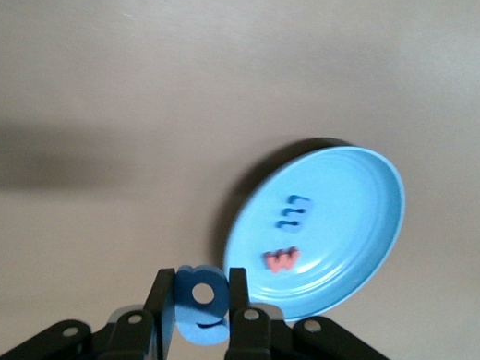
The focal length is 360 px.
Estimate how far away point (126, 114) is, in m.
0.255
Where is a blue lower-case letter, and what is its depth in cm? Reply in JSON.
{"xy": [201, 322], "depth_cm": 14.5}
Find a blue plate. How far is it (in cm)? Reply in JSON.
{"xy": [317, 230], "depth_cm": 35.9}
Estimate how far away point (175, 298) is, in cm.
14.7
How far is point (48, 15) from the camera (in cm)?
21.5
